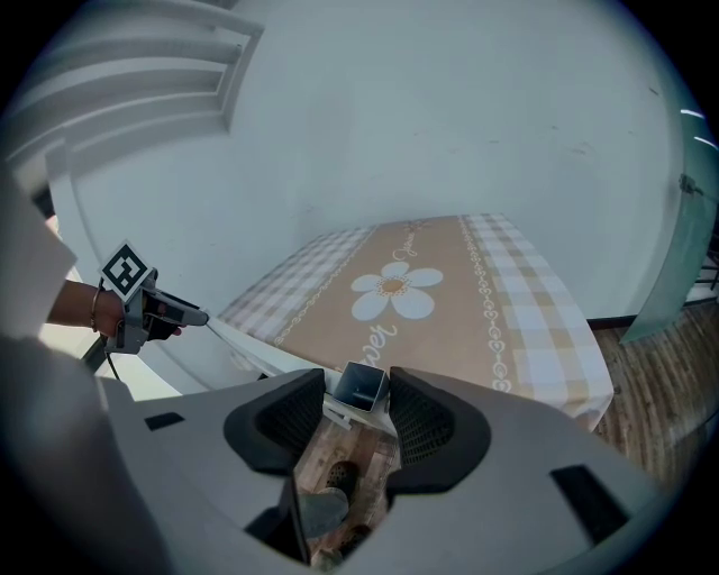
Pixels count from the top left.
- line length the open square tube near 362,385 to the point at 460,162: 745 millimeters
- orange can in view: NO
